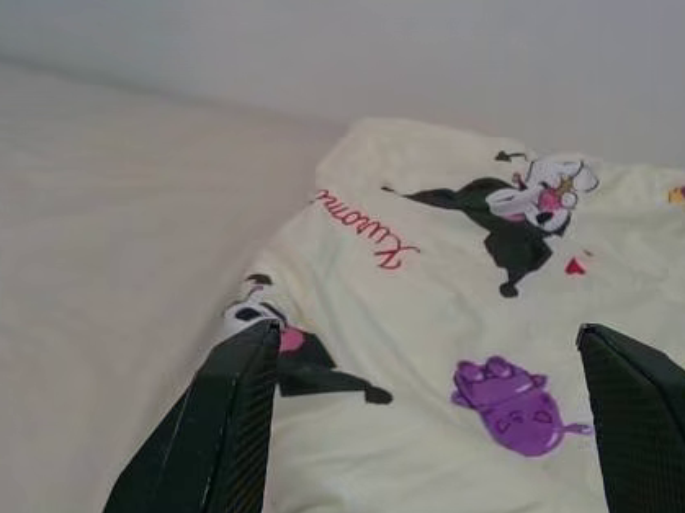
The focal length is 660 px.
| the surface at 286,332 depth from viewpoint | 0.527 metres |
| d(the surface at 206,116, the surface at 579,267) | 0.593 metres |
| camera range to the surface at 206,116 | 1.000 metres |
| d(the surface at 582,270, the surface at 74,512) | 0.501 metres |
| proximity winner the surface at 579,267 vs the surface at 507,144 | the surface at 579,267 |
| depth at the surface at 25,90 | 1.031 metres |
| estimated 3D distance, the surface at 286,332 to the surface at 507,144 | 0.439 metres |
